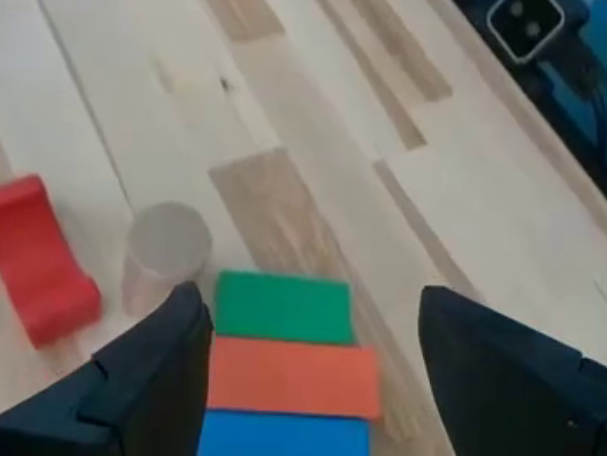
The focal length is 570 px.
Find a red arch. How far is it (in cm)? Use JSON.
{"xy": [32, 254], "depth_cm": 23.3}
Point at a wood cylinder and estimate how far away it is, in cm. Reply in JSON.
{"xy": [166, 253], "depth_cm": 19.7}
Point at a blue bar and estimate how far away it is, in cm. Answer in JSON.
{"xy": [284, 446], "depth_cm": 22.1}
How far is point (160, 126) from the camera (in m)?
0.294
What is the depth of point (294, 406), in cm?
22.9
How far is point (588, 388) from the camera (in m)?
0.065
